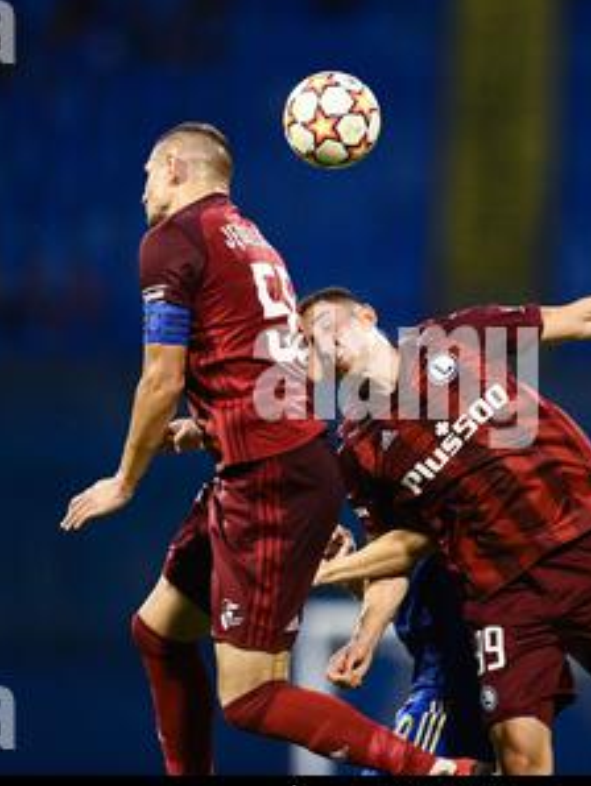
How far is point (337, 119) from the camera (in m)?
12.51
